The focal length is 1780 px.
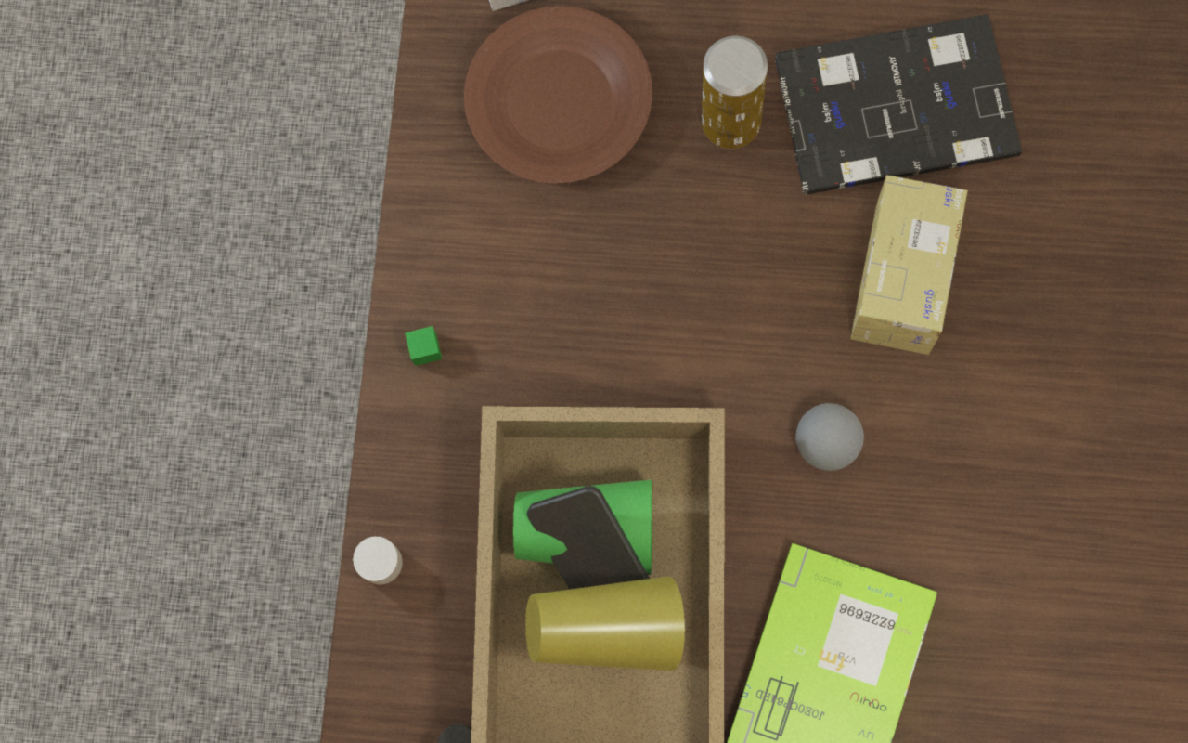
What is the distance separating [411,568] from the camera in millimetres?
1522

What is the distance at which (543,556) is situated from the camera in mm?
1463

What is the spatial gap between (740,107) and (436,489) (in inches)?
16.39

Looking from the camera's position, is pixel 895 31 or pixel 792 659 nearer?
pixel 792 659

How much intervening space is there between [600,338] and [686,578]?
0.732ft

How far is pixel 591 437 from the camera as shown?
1.536m

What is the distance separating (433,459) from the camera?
1543mm

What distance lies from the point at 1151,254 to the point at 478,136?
60.0 cm

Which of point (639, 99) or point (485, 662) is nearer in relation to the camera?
point (485, 662)

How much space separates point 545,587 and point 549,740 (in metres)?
0.127

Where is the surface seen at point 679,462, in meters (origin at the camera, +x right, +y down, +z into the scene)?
(0.074, 0.078, 1.528)

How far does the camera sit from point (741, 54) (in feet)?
4.827

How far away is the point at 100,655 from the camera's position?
2371mm

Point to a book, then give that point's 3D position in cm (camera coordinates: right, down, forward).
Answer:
(897,104), at (27.0, -23.8, 158.4)

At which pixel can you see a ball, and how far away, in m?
(830,436), 1.473 m

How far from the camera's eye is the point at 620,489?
1460 mm

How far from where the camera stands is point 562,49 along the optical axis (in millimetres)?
1619

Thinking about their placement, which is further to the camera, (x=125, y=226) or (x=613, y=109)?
(x=125, y=226)

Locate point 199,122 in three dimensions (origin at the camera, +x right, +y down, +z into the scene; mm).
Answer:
(-563, -355, 2539)
